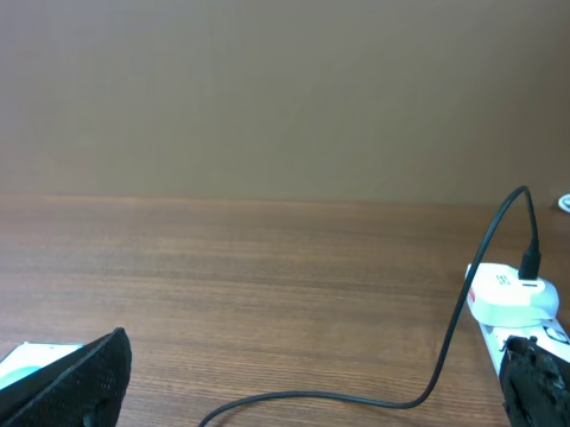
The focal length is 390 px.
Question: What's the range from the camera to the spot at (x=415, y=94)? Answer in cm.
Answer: Roughly 54.9 cm.

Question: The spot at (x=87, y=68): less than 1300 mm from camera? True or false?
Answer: True.

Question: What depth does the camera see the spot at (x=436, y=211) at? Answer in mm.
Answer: Roughly 587 mm.

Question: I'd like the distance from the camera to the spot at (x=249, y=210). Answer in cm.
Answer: Roughly 62.6 cm.

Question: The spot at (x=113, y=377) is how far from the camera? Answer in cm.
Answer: Roughly 9.1 cm.

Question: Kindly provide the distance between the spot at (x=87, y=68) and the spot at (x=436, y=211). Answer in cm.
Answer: Roughly 58.7 cm.

